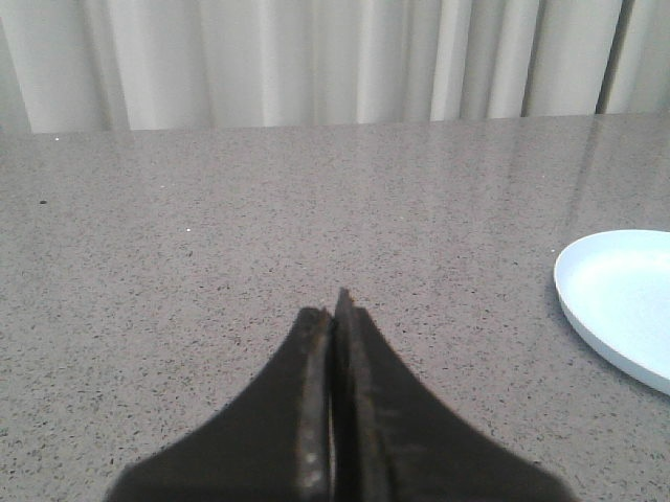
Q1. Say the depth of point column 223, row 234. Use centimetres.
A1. 46.1

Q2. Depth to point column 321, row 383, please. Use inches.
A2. 3.4

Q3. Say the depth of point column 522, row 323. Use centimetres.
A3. 35.6

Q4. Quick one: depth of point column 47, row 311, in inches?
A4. 14.6

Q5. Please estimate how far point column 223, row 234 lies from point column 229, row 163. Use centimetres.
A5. 16.5

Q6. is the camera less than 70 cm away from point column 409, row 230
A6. yes

